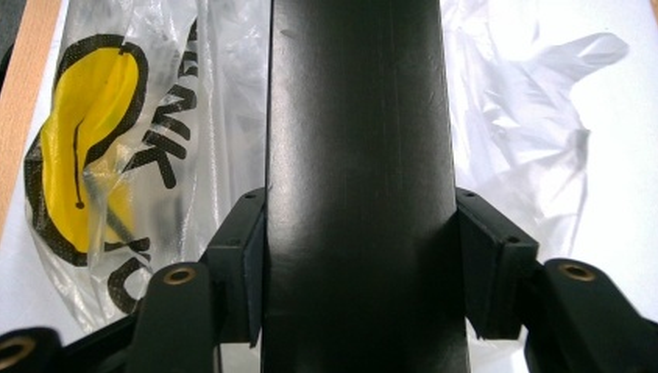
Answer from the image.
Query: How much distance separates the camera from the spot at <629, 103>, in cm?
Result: 29.7 cm
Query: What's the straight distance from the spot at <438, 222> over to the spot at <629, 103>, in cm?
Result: 33.1 cm
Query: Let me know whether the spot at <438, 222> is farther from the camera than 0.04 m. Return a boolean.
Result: True
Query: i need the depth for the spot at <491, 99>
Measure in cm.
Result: 25.5 cm
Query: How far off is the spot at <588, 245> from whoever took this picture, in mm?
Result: 250 mm
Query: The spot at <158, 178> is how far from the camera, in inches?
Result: 6.0 in
